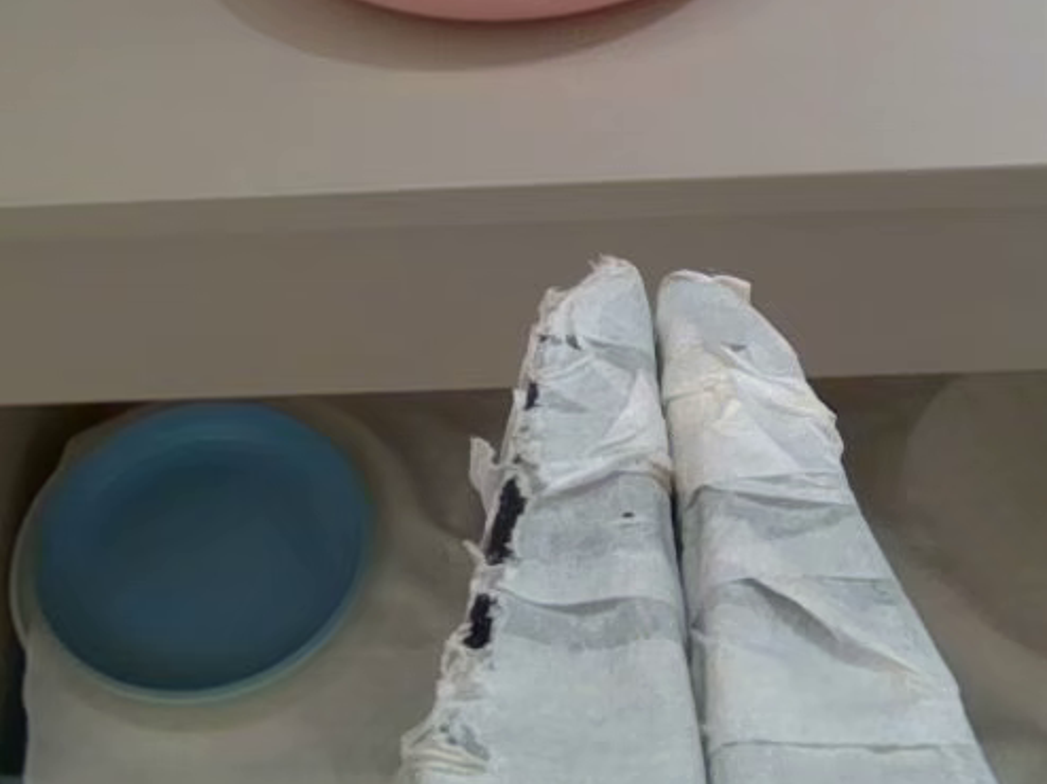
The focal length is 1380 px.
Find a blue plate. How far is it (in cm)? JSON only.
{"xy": [208, 515], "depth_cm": 84.3}
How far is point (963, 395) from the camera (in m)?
0.860
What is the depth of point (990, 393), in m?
0.862
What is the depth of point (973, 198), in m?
0.406
